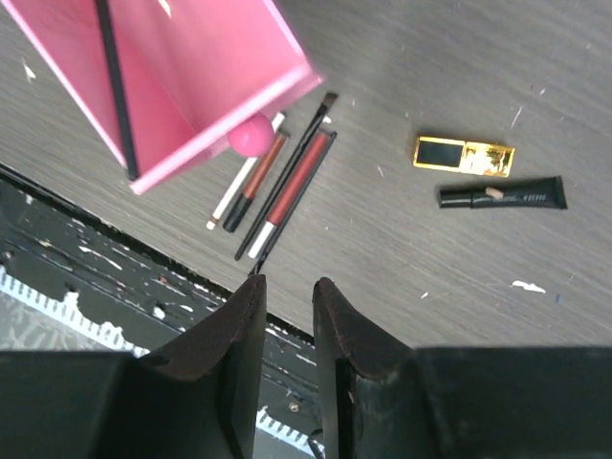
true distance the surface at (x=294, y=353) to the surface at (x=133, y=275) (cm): 18.6
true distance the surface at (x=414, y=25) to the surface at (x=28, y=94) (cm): 35.5
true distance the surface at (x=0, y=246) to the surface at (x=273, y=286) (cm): 30.3
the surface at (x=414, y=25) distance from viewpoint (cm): 32.5
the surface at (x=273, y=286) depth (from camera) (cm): 40.9
